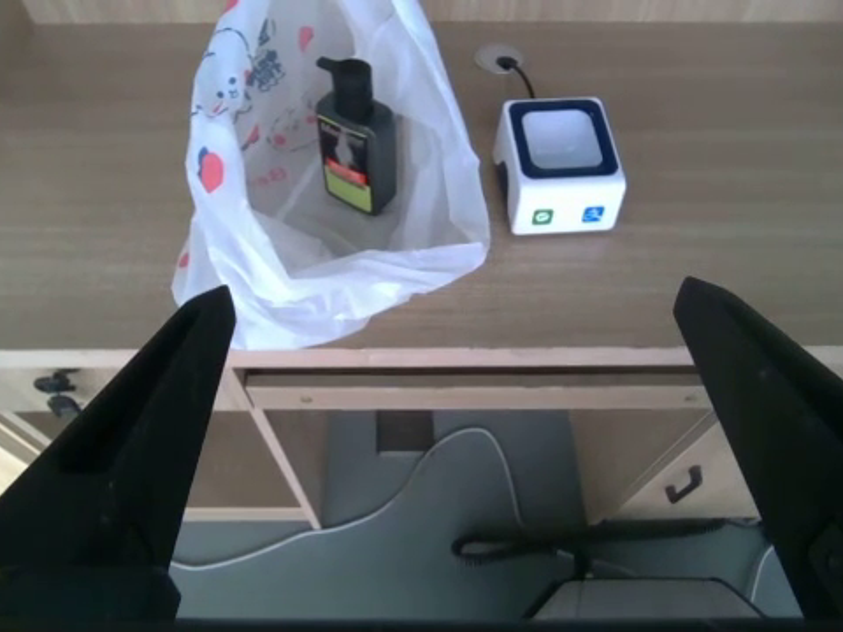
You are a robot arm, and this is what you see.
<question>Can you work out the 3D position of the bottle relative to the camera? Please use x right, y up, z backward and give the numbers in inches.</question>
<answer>-1.3, 6.8, -18.5</answer>
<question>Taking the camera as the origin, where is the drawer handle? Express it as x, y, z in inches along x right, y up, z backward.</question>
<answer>15.4, -8.9, -32.0</answer>
